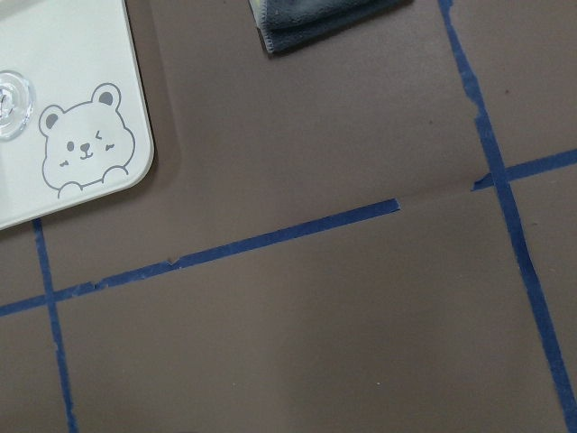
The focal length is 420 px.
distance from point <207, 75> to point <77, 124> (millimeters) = 136
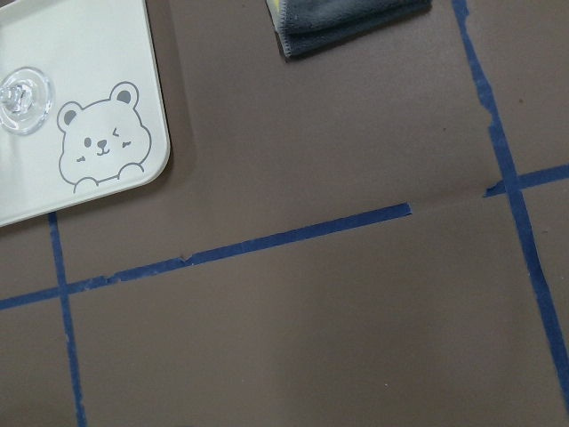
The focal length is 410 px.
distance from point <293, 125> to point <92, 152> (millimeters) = 196
